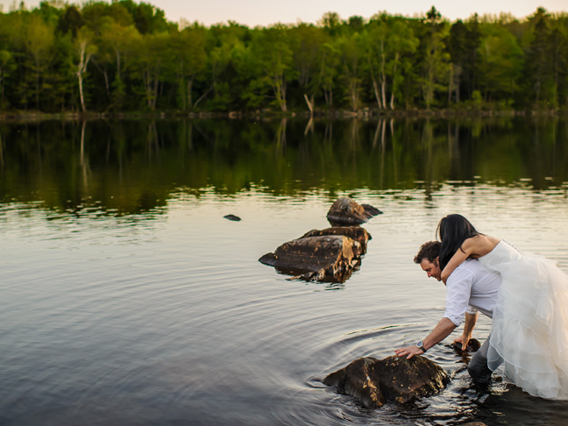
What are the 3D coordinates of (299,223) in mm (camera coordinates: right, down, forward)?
(508, 365, 22091)

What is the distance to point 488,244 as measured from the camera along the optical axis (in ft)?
27.9

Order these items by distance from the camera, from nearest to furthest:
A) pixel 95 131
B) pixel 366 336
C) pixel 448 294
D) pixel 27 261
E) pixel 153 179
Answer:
1. pixel 448 294
2. pixel 366 336
3. pixel 27 261
4. pixel 153 179
5. pixel 95 131

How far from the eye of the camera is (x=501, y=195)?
28.2 meters

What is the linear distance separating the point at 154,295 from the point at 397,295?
16.6 feet

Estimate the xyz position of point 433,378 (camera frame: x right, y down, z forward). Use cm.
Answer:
(205, 227, 918)

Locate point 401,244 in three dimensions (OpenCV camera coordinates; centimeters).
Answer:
(334, 91, 1886)

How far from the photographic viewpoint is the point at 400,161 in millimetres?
43102

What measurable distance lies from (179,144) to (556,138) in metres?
35.3

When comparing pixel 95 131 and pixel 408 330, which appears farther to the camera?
pixel 95 131

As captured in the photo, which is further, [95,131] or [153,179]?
[95,131]

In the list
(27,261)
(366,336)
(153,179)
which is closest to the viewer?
(366,336)

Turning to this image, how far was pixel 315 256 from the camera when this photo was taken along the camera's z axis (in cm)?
1628

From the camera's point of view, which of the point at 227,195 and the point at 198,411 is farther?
the point at 227,195

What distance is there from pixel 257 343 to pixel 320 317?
175 centimetres

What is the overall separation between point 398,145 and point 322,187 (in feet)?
83.7

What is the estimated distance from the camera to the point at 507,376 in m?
9.46

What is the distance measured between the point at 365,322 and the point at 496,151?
41388 millimetres

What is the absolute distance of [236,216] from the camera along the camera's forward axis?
22.9 metres

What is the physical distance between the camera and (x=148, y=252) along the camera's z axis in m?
17.7

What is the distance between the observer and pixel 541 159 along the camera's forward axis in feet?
144

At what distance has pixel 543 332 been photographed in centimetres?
824

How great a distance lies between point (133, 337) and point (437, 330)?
548cm
